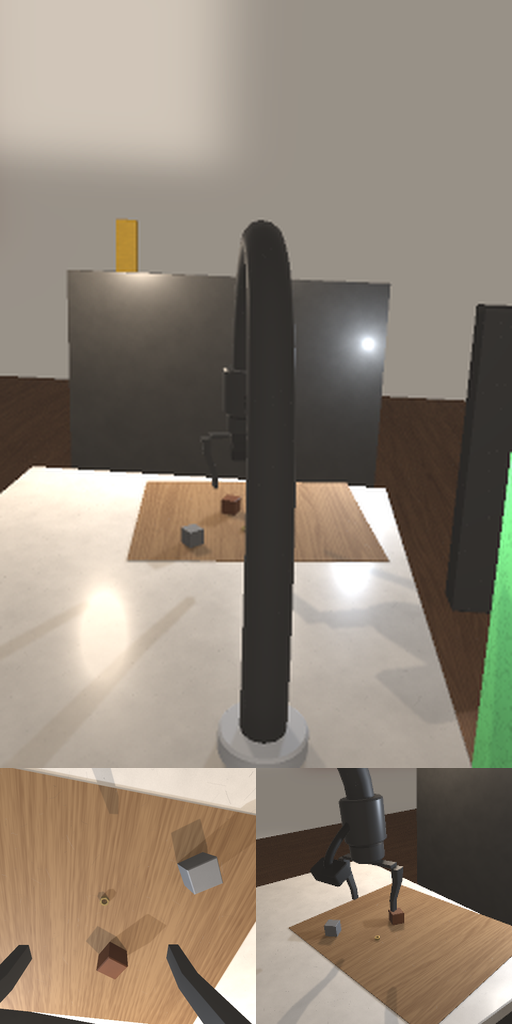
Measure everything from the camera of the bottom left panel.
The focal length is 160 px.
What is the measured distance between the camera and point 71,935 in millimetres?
199

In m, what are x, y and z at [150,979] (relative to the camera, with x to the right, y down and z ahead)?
(0.033, 0.123, 0.238)

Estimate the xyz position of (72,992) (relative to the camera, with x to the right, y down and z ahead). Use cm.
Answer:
(-8.7, 15.0, 24.3)

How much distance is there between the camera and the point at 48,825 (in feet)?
0.475

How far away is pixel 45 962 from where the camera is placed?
215 mm

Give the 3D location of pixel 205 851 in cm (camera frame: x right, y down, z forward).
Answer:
(7.7, -4.5, 16.4)

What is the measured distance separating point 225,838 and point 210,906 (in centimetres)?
7.6

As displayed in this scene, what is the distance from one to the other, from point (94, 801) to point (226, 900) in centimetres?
17.6

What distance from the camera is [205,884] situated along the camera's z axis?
0.150m

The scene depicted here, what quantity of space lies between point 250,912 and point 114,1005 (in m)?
0.240

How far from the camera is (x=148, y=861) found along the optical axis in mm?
165

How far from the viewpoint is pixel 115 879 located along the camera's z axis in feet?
0.561

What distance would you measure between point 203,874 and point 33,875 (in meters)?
0.170

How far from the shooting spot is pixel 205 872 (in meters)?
0.145

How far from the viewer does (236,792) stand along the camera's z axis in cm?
14.6

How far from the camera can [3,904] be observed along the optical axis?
0.575 feet

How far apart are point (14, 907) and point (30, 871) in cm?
5.3
